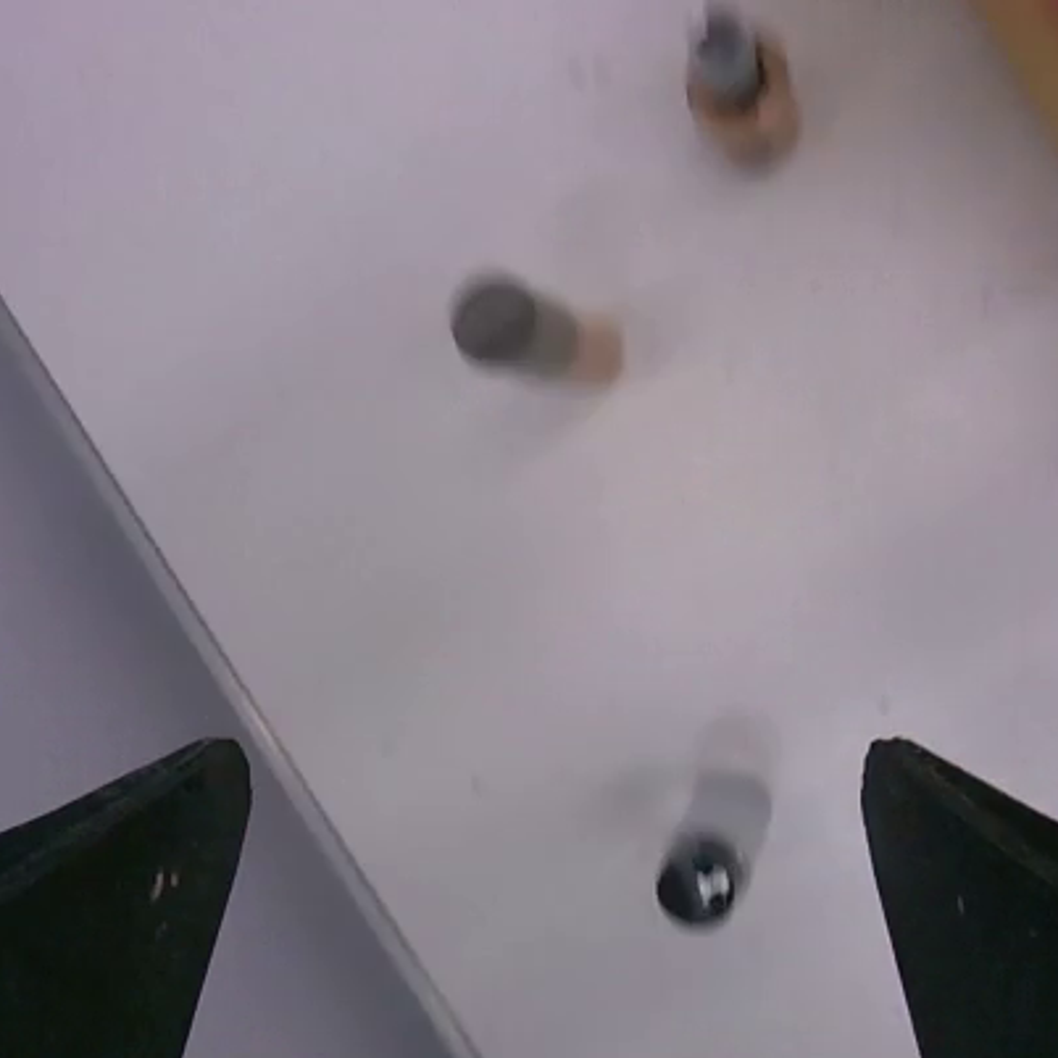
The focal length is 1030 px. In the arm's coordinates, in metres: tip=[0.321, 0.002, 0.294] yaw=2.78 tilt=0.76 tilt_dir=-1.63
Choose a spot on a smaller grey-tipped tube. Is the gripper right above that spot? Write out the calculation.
Smaller grey-tipped tube: pixel (509, 327)
Spot straight below the gripper: (777, 572)
Gap right in the image: about -0.075 m
Gap up in the image: about 0.087 m
Image right, in the arm's axes = (cos(yaw), sin(yaw)) = (cos(2.78), sin(2.78)) = (-0.935, 0.354)
Image up, in the arm's axes = (-sin(yaw), cos(yaw)) = (-0.354, -0.935)
Move = gap right * image right + gap up * image up = -0.075 * (-0.935, 0.354) + 0.087 * (-0.354, -0.935) = (0.039, -0.108) m
Goal = tip + move = (0.321, 0.002) + (0.039, -0.108) = (0.360, -0.106) m
Length of the move = sqrt(0.039^2 + (-0.108)^2) = 0.115 m
Lined up (within 0.02 m)? 0.115 >= 0.02, so no
